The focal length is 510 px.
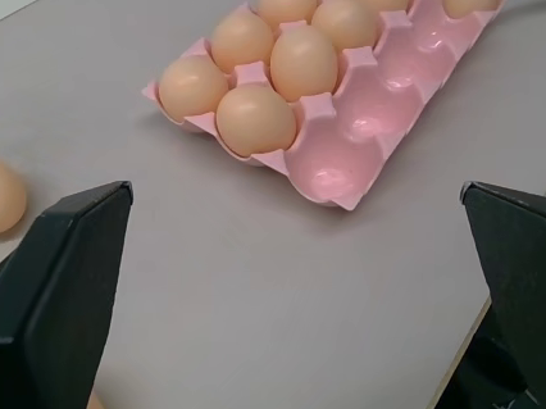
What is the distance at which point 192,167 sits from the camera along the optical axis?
0.918 ft

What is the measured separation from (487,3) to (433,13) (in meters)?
0.033

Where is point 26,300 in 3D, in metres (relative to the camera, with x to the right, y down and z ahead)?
(-0.031, 0.012, 0.062)

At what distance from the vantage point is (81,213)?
0.077 metres

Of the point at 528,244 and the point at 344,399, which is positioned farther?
the point at 344,399

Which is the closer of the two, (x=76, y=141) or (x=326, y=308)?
(x=326, y=308)

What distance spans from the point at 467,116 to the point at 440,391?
6.66 inches

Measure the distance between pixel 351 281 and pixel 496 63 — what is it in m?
0.199

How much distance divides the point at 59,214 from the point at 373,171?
0.645 feet

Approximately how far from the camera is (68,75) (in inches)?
12.57

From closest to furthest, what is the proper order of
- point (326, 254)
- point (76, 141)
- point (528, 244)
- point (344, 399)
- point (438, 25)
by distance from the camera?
point (528, 244)
point (344, 399)
point (326, 254)
point (76, 141)
point (438, 25)

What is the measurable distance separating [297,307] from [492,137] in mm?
160

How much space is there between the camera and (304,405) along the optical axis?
0.210m

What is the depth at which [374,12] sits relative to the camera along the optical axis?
0.313m

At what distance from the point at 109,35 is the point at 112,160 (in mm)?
117

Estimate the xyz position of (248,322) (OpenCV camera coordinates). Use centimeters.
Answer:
(-1.1, 5.2, 22.9)

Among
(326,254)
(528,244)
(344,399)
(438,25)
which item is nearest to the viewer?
(528,244)

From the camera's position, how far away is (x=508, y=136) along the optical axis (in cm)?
30.0

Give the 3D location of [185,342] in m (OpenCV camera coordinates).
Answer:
(-0.038, 0.060, 0.223)

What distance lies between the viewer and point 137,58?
13.02 inches

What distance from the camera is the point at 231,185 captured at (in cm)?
27.4

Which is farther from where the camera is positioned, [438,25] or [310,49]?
[438,25]

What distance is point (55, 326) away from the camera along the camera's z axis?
6.6cm
